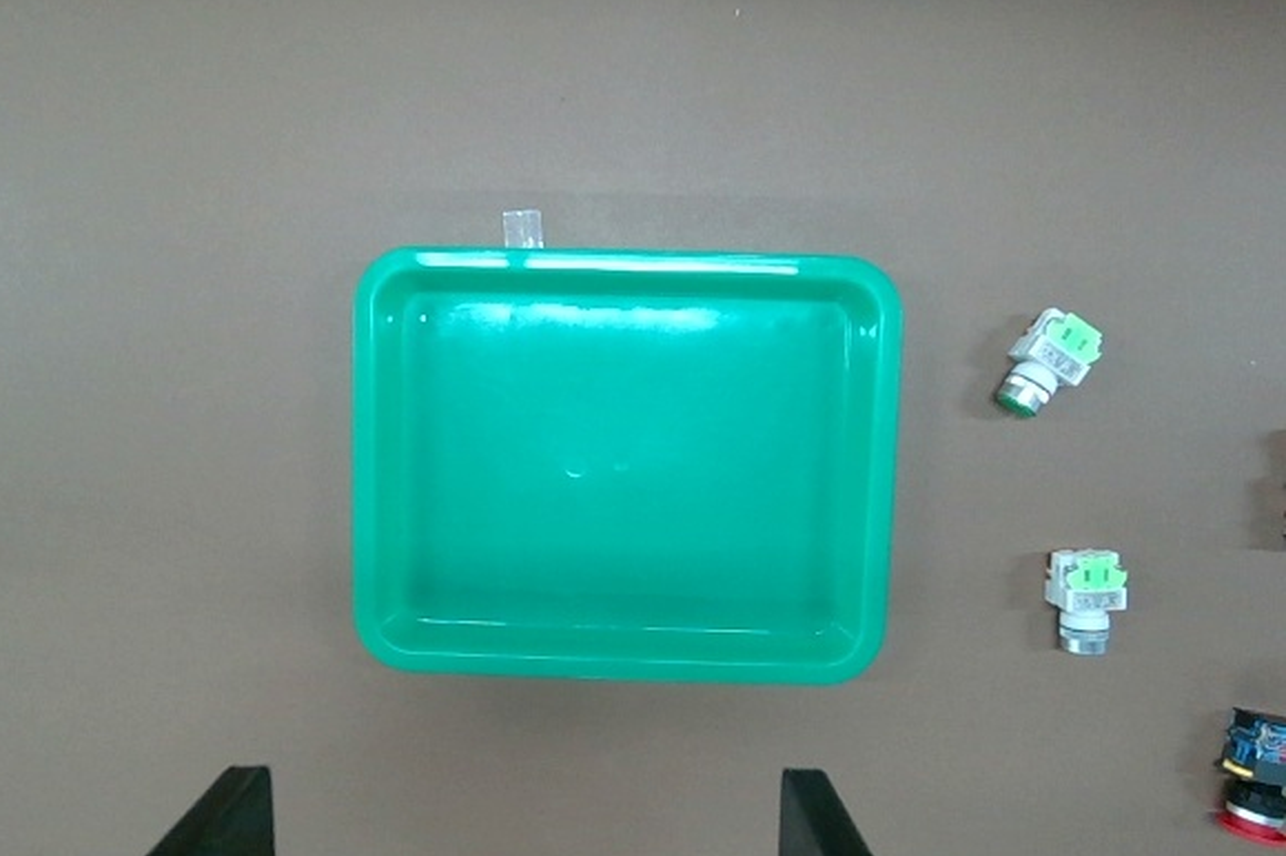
[request] What's the green tray near [621, 462]'s width? In mm, please.
[reply] 336
[request] The green tray near [621, 462] — depth? In mm, please.
[reply] 555
